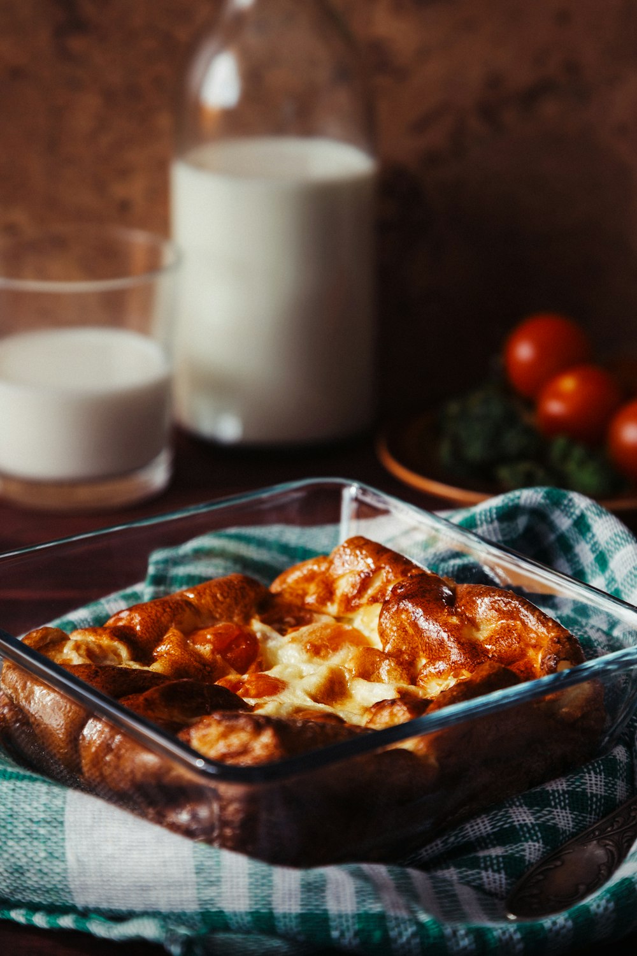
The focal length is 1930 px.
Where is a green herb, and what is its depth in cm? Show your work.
Location: (516, 447)
Opposite edges: (439, 419), (625, 487)
Size in pixels = √((625 - 439)² + (487 - 419)²) = 198 px
Physical size ≈ 8.1 cm
Depth = focal length · physical size / size in pixels = 1930 · 8.1 / 198 = 79.0 cm
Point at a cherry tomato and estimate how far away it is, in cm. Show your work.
Location: (543, 351)
Opposite edges: (507, 378), (578, 325)
Size in pixels = √((578 - 507)² + (378 - 325)²) = 89 px
Physical size ≈ 3.9 cm
Depth = focal length · physical size / size in pixels = 1930 · 3.9 / 89 = 84.6 cm
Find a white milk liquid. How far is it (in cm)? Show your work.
Location: (275, 290)
Opposite edges: (272, 441), (275, 137)
Size in pixels = √((275 - 272)² + (441 - 137)²) = 304 px
Physical size ≈ 12.8 cm
Depth = focal length · physical size / size in pixels = 1930 · 12.8 / 304 = 81.3 cm
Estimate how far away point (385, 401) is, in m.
0.935
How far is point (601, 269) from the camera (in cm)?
91.3
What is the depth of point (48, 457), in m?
0.773
